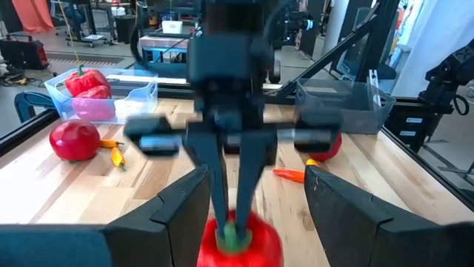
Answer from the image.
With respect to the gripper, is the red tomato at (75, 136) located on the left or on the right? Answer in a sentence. That's left.
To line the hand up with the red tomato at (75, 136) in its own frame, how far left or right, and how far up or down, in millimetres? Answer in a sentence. Move the gripper 260 mm left and 70 mm down.
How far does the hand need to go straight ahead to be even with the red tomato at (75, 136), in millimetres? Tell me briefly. Something like 243 mm.
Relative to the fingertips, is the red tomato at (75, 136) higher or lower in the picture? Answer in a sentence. The red tomato at (75, 136) is higher in the picture.
